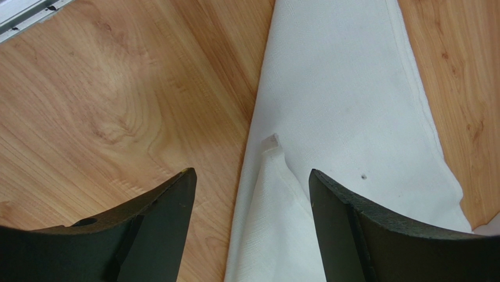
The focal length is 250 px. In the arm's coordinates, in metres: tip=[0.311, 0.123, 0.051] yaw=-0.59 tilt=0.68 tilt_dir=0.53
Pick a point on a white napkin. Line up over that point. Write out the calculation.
White napkin: at (343, 106)
Going straight down, the gripper lands at: (231, 151)
Error right in the picture ~ 0.095 m
Error up in the picture ~ 0.032 m
Picture right, in the arm's axes = (cos(yaw), sin(yaw)) = (cos(-0.59), sin(-0.59)) = (0.831, -0.556)
Picture up, in the arm's axes = (-sin(yaw), cos(yaw)) = (0.556, 0.831)
Move = error right * picture right + error up * picture up = 0.095 * (0.831, -0.556) + 0.032 * (0.556, 0.831) = (0.097, -0.026) m
New position = tip + move = (0.311, 0.123) + (0.097, -0.026) = (0.408, 0.097) m
Length of the move = sqrt(0.097**2 + (-0.026)**2) = 0.100 m
Lined up before moving (within 0.02 m)? 0.100 >= 0.02, so no
